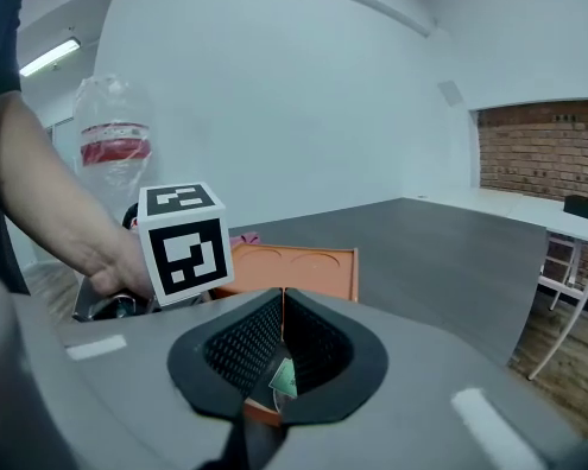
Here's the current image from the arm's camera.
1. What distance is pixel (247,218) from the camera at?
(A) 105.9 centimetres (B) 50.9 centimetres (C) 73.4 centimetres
(C) 73.4 centimetres
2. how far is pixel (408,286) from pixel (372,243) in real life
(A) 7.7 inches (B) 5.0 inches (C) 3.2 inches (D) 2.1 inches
(A) 7.7 inches
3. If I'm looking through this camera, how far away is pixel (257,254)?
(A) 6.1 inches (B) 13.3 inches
(B) 13.3 inches
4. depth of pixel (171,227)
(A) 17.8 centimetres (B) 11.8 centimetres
(B) 11.8 centimetres
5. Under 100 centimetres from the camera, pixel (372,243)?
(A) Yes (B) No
(A) Yes
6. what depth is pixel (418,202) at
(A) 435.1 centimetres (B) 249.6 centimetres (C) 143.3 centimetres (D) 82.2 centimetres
(D) 82.2 centimetres
